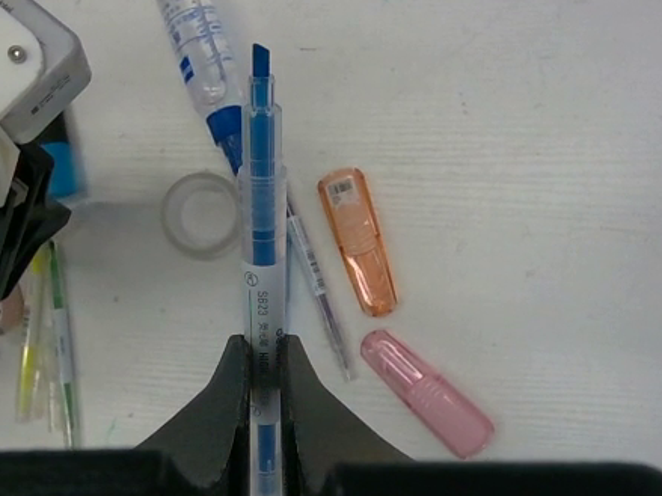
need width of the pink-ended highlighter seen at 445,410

0.024 m

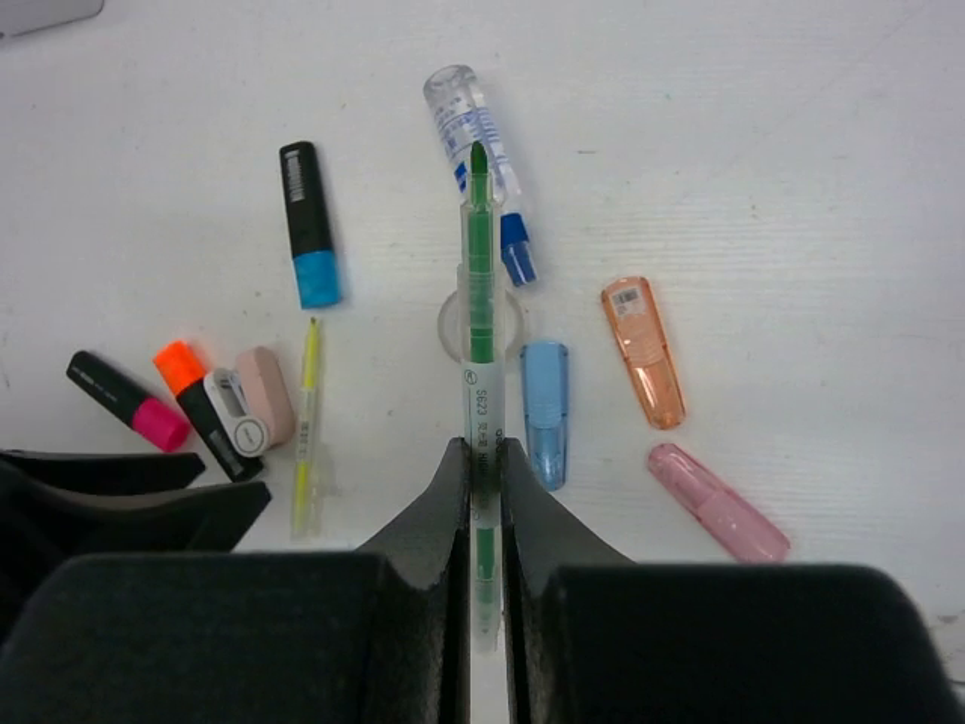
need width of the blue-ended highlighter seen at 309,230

0.025 m

